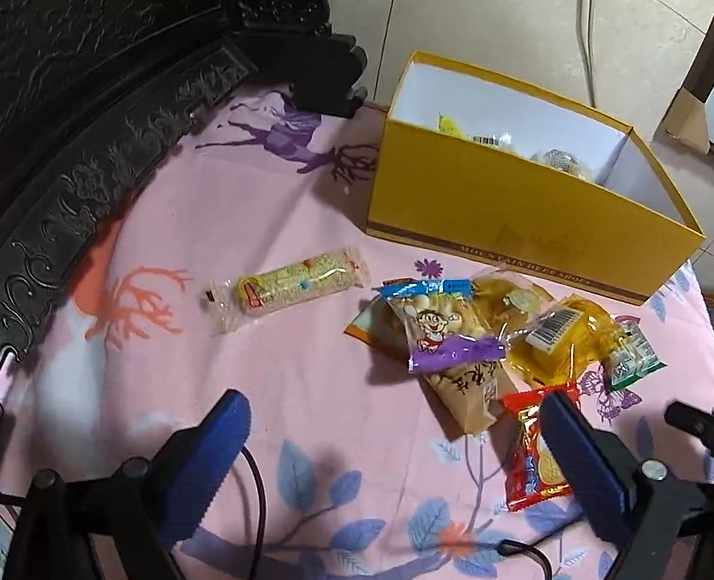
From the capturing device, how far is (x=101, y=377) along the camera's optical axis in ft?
0.732

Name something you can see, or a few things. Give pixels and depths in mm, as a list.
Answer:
- red packet (538, 456): 203 mm
- yellow packet (565, 339): 250 mm
- yellow box (520, 219): 284 mm
- long rice bar (289, 288): 273 mm
- green packet (634, 357): 261 mm
- blue-and-purple cartoon packet (439, 324): 239 mm

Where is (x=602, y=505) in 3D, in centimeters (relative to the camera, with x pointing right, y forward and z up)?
(5.7, 6.2, -5.2)

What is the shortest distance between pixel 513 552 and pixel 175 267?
1.125ft

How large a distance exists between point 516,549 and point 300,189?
372 mm

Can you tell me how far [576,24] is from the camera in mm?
350

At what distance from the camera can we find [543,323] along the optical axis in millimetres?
259

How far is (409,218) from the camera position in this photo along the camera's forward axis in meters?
0.314

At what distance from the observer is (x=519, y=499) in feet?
0.670

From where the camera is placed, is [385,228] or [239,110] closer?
[385,228]

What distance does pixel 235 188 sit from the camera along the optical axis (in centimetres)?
36.5

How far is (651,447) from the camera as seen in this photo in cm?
23.0

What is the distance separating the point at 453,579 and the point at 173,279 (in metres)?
0.307

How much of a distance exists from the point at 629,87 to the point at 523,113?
0.220 metres

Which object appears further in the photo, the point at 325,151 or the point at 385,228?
the point at 325,151

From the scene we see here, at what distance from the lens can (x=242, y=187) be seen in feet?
1.203

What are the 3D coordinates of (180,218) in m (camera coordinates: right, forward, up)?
(-0.175, 0.330, 0.069)

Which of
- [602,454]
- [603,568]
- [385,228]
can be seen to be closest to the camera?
[602,454]
